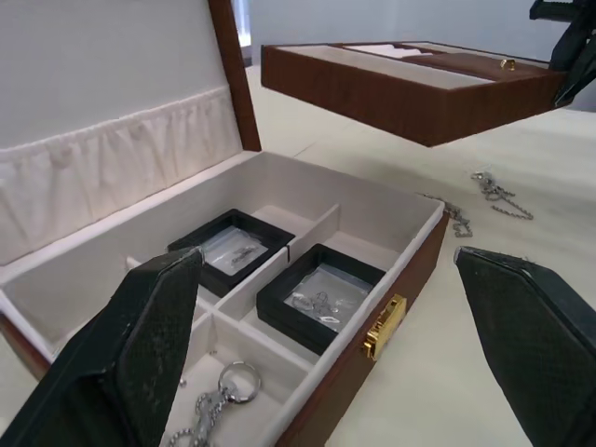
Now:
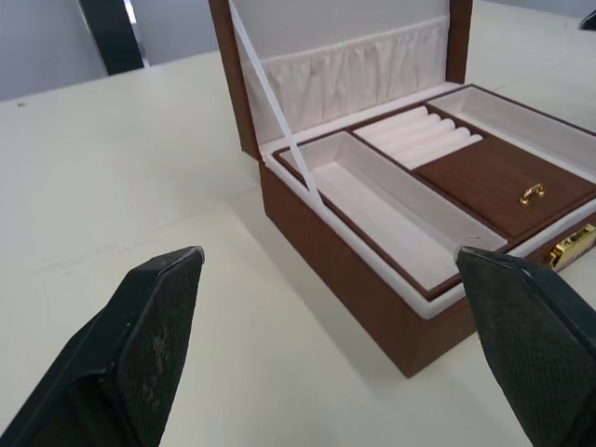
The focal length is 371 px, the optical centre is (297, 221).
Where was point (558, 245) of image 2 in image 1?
[369, 332]
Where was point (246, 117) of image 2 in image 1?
out of view
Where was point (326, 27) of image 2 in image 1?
[66, 109]
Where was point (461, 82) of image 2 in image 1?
[258, 150]
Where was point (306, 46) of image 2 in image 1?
[40, 134]
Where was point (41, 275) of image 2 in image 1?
out of view
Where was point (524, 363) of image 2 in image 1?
on the gripper
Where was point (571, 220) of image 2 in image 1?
[375, 298]
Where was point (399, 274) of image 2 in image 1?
out of view
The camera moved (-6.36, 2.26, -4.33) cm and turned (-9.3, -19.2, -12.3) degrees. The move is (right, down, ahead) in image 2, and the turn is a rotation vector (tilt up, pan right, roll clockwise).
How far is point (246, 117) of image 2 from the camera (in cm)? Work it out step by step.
Same point in image 1: out of view, so can't triangulate
Depth ≈ 25.3 cm
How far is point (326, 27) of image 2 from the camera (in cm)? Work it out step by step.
Same point in image 1: (66, 109)
Lens distortion: small
With the camera's turn undone = (66, 109) rotated by (9.3, 19.2, 12.3) degrees = (235, 26)
Parallax in x = 235 - 326 = -91 px
Pixels from centre = 235 - 297 = -62 px
Depth = (focal length × move right - pixels from centre × move ahead) / parallax = (371 × (-6.36) - (-62) × (-4.33)) / (-91) = (-2359.56 - 268.46) / (-91) = -2628.02 / (-91) = 28.9 cm
